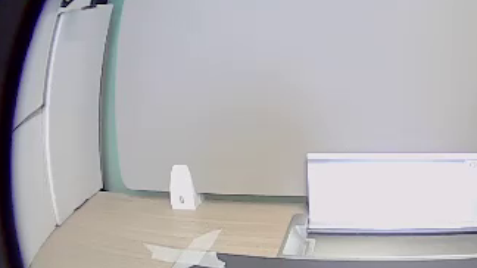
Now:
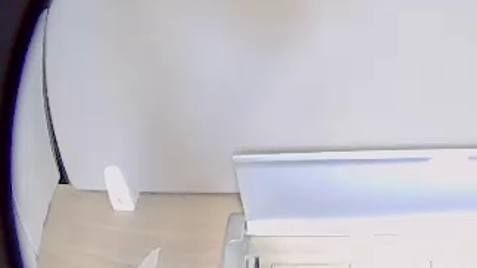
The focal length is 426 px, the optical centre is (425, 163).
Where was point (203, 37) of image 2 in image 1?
[298, 51]
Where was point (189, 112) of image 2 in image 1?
[274, 114]
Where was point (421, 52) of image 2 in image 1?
[454, 72]
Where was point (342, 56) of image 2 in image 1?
[400, 73]
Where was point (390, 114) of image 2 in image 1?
[434, 122]
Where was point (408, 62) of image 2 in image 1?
[446, 79]
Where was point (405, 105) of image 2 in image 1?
[445, 114]
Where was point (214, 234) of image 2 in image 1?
[278, 224]
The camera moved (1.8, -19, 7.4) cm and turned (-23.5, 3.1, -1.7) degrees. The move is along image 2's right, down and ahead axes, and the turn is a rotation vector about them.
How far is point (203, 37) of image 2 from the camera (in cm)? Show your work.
Match in image 1: (298, 51)
Lens distortion: too large to triangulate
Depth ≈ 26.2 cm
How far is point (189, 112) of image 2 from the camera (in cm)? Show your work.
Match in image 1: (274, 114)
Lens distortion: too large to triangulate
Depth ≈ 30.7 cm
